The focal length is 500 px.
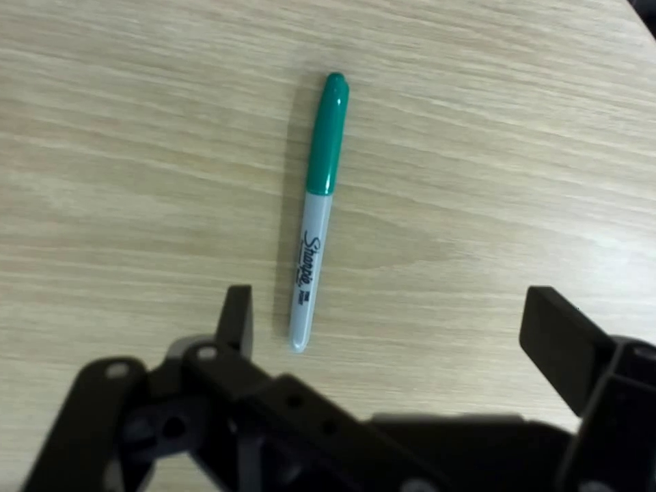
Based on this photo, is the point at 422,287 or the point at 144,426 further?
the point at 422,287

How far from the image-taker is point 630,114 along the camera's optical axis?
0.802 feet

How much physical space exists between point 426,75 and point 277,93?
0.064 meters

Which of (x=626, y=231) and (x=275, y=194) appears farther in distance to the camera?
(x=626, y=231)

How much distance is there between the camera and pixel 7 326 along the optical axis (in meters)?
0.223

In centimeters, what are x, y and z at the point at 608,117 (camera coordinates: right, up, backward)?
(12.9, 5.9, -24.3)

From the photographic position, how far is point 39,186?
20.2 centimetres

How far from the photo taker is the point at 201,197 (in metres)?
0.218

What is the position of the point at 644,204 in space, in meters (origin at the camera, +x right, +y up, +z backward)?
(0.159, 0.021, -0.266)

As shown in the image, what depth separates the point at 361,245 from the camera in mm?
243

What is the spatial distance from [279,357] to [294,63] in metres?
0.144

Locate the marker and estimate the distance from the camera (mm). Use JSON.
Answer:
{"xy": [317, 212], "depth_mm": 220}

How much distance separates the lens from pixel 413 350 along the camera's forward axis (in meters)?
0.275

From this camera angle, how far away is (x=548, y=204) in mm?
255

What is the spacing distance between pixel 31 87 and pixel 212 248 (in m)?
0.097

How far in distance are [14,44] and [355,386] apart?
8.83 inches

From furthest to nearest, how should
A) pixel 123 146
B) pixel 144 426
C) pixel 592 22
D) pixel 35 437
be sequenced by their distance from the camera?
pixel 35 437 → pixel 592 22 → pixel 123 146 → pixel 144 426

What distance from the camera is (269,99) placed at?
0.208 m
